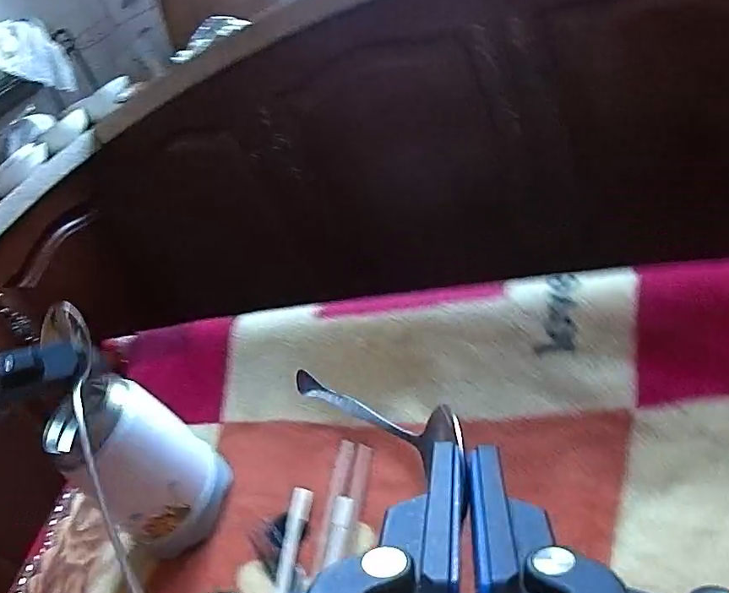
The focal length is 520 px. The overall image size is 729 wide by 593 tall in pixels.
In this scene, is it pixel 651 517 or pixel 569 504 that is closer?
pixel 651 517

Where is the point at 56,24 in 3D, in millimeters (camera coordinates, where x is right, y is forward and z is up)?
(-1068, 1326, 900)

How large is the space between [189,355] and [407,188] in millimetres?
418

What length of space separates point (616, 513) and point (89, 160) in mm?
1077

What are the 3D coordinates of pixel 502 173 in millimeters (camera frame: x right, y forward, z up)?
(185, 680, 171)

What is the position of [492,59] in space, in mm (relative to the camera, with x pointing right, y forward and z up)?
(148, 580, 296)

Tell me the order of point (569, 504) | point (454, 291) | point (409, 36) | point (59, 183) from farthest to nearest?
point (59, 183) > point (409, 36) > point (454, 291) > point (569, 504)

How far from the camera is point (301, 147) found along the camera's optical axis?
78.7 centimetres

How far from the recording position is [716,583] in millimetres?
177

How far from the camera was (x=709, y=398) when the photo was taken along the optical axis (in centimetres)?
23.8

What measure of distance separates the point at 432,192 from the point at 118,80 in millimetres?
945

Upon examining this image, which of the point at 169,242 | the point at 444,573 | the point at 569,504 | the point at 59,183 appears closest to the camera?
the point at 444,573

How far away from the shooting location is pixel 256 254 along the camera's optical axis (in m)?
0.988

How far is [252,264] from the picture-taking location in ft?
3.319

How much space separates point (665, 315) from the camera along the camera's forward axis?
10.51 inches

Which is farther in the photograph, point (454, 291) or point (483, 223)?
point (483, 223)

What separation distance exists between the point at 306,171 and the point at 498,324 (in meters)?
0.567

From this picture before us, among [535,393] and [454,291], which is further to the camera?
[454,291]

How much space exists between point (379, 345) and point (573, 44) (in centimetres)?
43.1

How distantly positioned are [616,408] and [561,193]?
0.460m

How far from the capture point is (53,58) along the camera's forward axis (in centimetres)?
111.9

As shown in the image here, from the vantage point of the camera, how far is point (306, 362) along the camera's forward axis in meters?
0.411

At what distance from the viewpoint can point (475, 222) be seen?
2.468 feet
